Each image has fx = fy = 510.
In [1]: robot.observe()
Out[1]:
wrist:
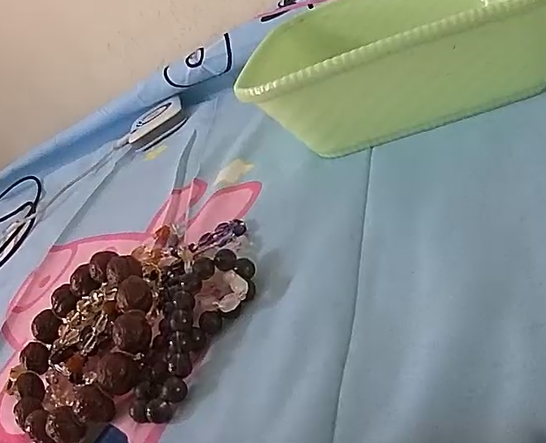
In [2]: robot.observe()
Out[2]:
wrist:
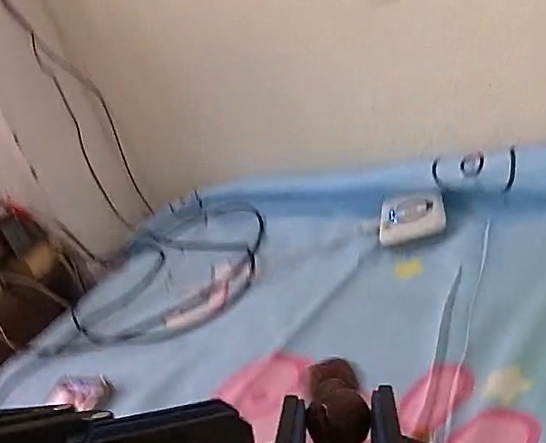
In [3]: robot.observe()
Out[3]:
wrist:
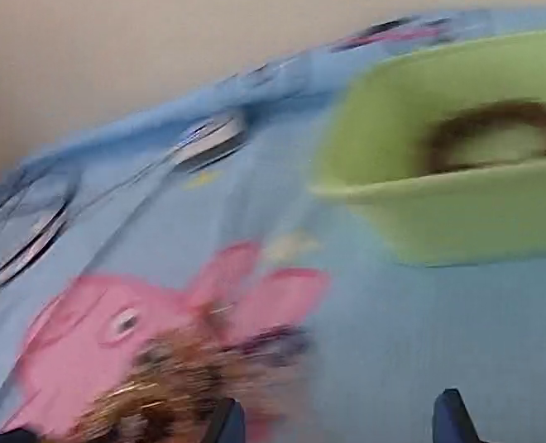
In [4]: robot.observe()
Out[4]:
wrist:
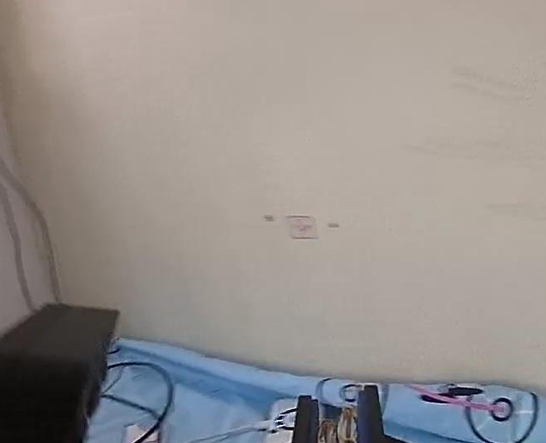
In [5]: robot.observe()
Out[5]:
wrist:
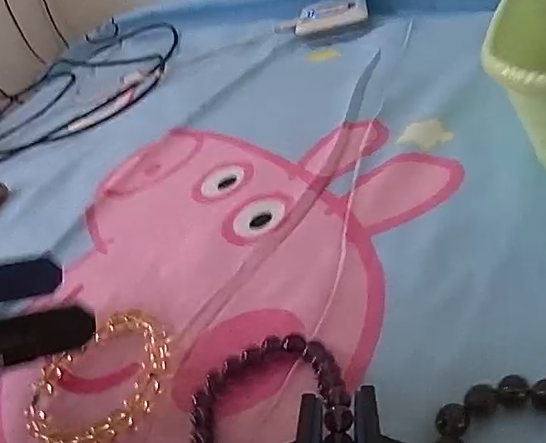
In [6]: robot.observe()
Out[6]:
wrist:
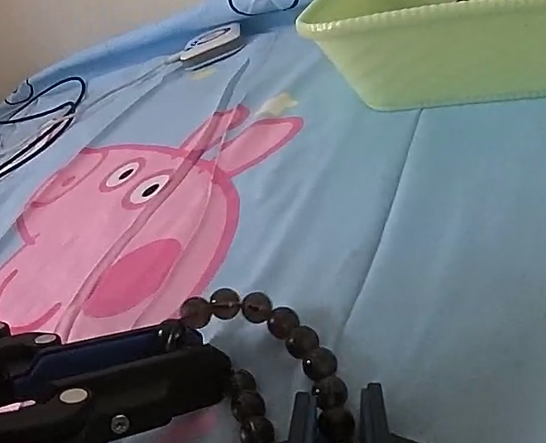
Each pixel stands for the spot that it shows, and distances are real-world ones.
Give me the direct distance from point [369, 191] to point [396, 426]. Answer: 10.4 centimetres
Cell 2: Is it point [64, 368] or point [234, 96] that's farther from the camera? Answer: point [234, 96]
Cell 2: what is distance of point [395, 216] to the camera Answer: 44.8 centimetres
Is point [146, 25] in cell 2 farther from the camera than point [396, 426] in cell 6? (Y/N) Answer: Y
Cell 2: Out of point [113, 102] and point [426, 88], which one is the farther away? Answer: point [113, 102]
